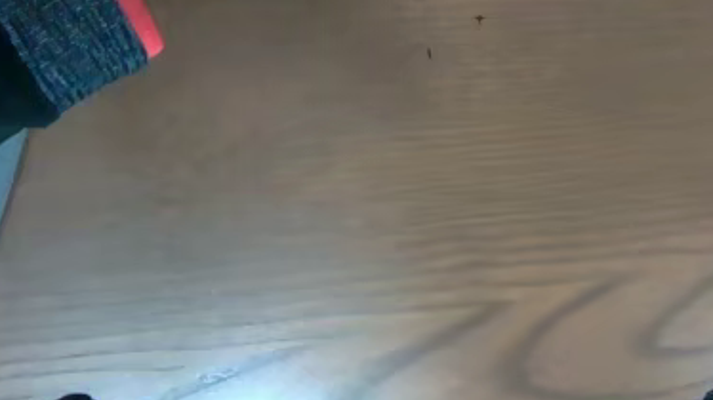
Query: The spot at pixel (x=685, y=90) is how far from the camera, in inches? Tell me briefly.
Result: 15.4 inches.
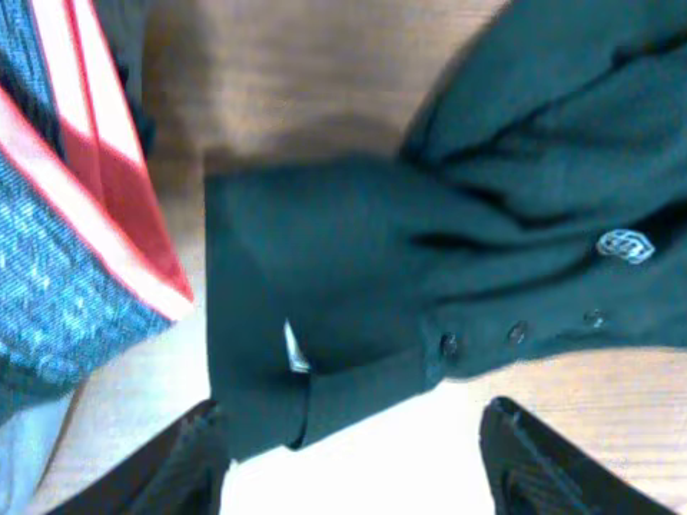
Query: The spot at pixel (x=484, y=158) is how far from the camera, in inches? Tell me briefly.
Result: 9.1 inches.
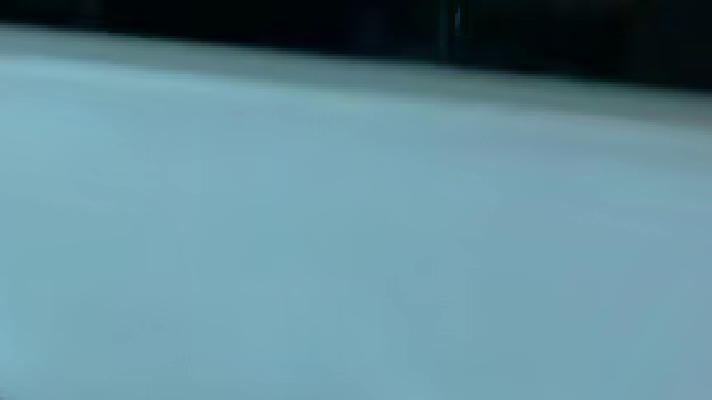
Query: The spot at pixel (x=520, y=391) is how far from the camera, in inches? Tell me briefly.
Result: 27.3 inches.
